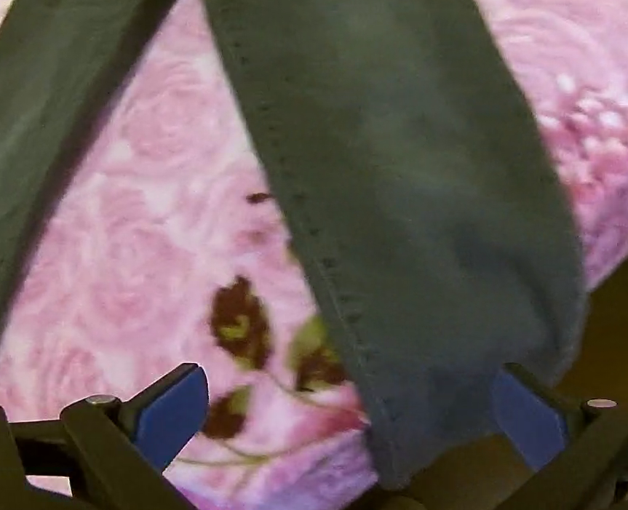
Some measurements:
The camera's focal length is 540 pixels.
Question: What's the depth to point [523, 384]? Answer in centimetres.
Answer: 11.2 centimetres

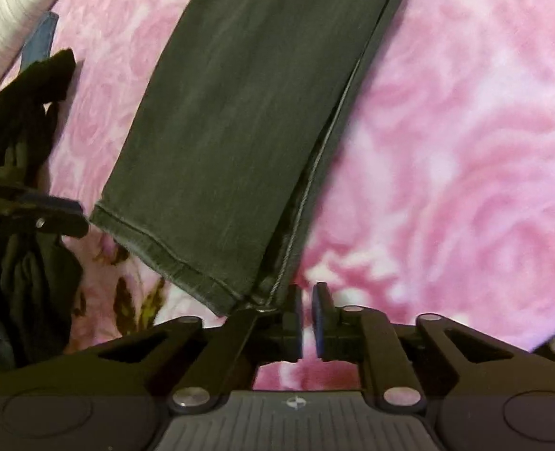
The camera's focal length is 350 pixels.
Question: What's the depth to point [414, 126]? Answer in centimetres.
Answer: 17.0 centimetres

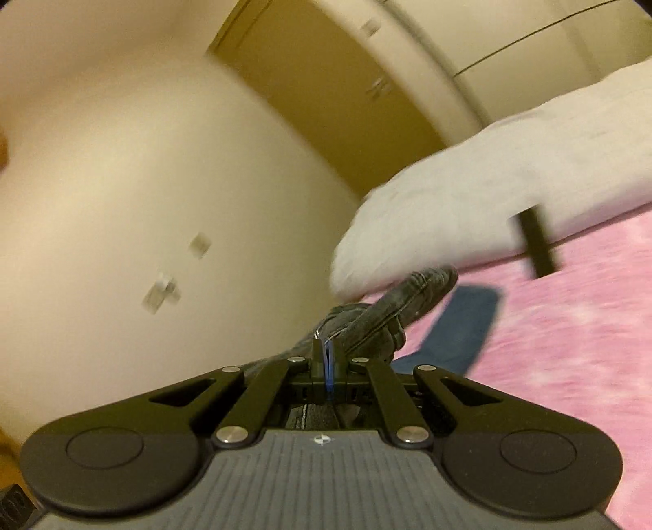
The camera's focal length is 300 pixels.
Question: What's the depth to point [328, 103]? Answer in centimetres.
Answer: 155.2 centimetres

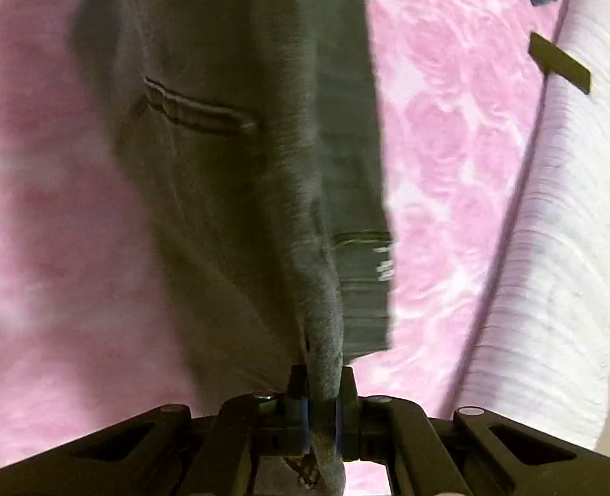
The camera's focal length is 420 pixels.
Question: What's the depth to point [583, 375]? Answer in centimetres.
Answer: 52.8 centimetres

